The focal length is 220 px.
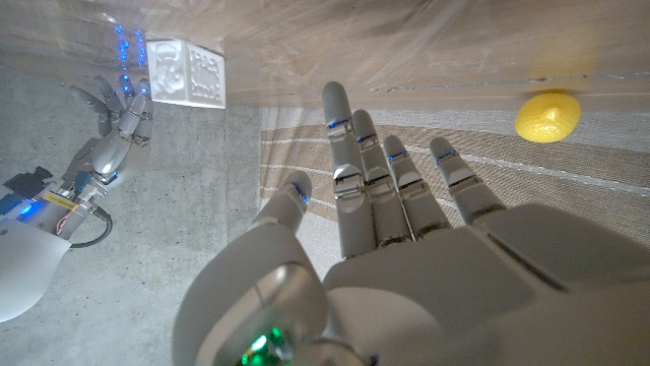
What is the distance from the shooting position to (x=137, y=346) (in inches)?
40.05

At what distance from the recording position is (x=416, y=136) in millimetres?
583

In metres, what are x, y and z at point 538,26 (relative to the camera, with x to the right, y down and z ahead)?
(0.130, -0.093, 0.137)

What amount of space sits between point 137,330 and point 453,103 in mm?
1429

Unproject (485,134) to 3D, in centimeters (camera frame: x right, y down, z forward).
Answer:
(34.4, -11.5, 48.1)

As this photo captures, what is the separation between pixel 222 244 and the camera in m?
1.18

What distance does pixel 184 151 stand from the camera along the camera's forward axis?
38.26 inches

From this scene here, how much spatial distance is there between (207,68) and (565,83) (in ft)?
1.23

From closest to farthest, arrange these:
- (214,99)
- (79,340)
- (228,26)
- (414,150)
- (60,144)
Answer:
(228,26) < (214,99) < (414,150) < (60,144) < (79,340)

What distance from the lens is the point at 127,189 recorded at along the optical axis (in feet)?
2.87

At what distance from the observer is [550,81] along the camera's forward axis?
0.774 feet

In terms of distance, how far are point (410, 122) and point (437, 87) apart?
0.29 metres

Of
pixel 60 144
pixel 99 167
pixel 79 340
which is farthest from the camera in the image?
pixel 79 340

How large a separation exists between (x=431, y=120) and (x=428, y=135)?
0.03 m

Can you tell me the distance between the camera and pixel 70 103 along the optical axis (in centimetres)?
71.7

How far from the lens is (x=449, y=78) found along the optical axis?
270 millimetres

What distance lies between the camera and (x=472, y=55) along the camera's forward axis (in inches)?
7.53

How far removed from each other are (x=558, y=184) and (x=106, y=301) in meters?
1.47

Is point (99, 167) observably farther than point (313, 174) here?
No

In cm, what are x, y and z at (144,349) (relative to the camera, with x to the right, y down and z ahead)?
(-83.5, 66.2, 103.7)

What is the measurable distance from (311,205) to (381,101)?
0.51 m

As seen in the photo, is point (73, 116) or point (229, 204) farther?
point (229, 204)

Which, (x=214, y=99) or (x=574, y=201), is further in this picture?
(x=574, y=201)
